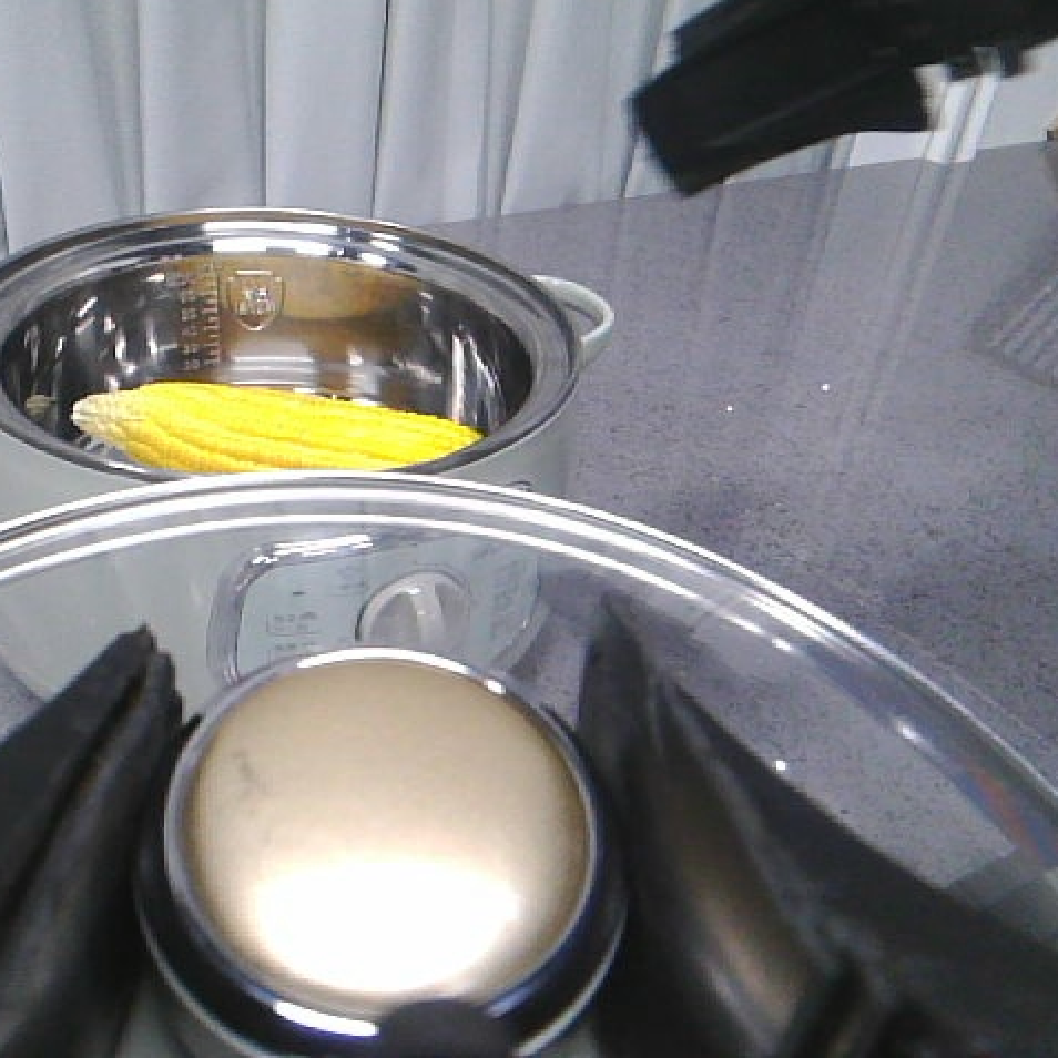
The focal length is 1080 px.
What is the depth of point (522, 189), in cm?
94.2
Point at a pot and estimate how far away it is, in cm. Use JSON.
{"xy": [23, 486], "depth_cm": 34.3}
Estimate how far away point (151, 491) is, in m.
0.19
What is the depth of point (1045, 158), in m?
1.22
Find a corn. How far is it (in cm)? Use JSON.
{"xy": [278, 426], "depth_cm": 43.1}
